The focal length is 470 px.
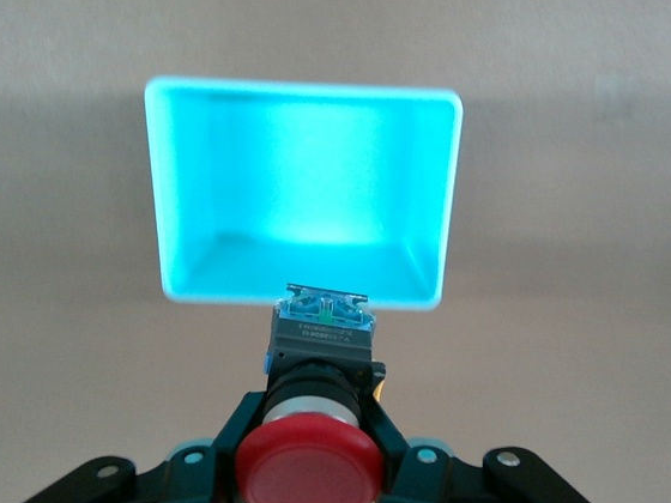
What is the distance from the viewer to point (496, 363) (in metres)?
0.336

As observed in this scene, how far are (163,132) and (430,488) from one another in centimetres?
18.8

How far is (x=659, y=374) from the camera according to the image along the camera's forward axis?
339 mm

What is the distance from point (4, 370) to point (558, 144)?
410 mm

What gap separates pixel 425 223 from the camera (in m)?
0.258

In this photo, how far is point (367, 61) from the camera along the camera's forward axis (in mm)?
265

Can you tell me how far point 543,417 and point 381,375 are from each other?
25.9 cm

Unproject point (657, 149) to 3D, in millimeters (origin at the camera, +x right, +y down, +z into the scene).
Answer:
(200, -64, 282)

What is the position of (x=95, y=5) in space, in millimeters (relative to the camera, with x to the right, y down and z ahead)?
(-134, -137, 255)

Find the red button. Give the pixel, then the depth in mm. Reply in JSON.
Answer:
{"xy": [309, 465], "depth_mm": 113}

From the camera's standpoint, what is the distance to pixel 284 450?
0.112 metres

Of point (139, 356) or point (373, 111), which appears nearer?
point (373, 111)

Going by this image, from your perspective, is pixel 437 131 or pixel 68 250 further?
pixel 68 250

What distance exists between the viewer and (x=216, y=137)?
277 mm

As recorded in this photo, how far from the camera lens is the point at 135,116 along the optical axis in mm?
276

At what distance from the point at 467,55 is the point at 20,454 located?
431 mm

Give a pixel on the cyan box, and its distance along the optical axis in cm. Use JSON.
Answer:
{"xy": [302, 188], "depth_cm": 29.0}

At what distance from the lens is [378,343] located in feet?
1.084

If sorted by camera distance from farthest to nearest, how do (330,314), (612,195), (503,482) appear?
(612,195) → (330,314) → (503,482)
